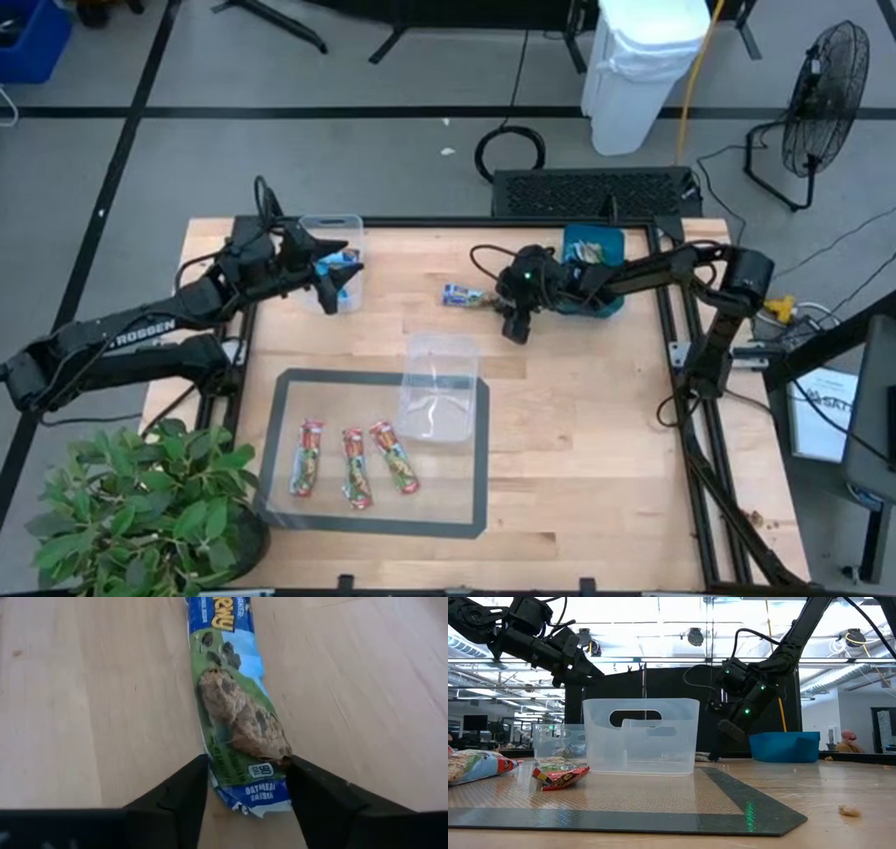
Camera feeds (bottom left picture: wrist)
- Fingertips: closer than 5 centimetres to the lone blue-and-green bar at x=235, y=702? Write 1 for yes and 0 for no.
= 1
